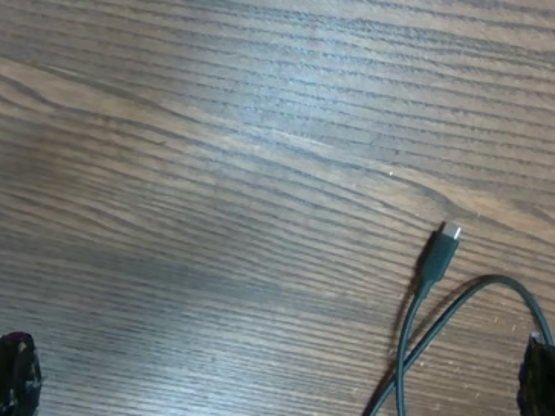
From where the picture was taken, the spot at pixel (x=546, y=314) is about 27.7 centimeters away.
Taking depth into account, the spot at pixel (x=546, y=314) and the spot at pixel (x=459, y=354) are 5.6 centimeters apart.
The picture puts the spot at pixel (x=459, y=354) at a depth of 27.1 centimeters.
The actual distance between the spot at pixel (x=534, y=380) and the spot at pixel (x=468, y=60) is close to 18.8 centimeters.
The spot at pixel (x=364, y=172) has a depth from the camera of 24.2 centimeters.
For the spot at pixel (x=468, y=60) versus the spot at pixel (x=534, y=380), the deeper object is the spot at pixel (x=468, y=60).
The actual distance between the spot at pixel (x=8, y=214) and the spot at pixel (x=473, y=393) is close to 25.5 centimeters.
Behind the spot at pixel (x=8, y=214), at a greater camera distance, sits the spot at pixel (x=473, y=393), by 6.0 centimeters.
